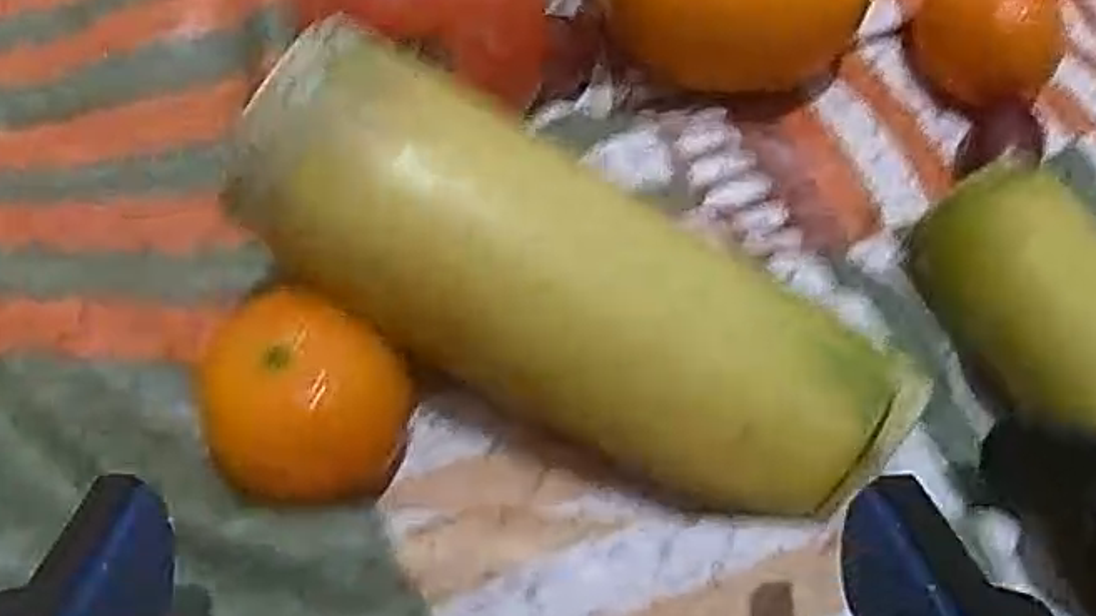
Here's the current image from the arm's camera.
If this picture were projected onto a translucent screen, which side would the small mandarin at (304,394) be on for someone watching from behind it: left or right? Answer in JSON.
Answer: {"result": "right"}
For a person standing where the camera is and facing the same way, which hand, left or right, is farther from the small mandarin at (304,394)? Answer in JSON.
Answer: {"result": "right"}
